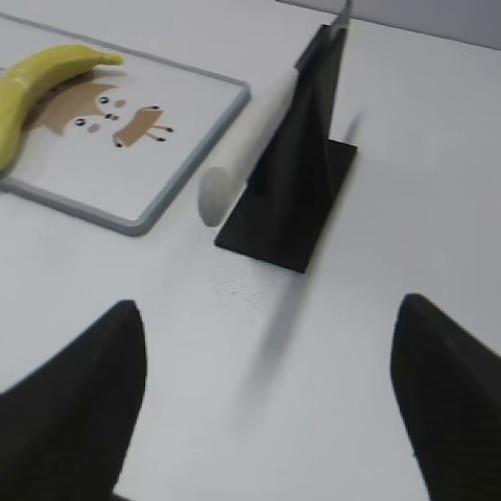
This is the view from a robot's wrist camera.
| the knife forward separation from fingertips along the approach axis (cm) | 18.2 |
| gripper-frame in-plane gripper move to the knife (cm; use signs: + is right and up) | [-0.9, 0.1] |
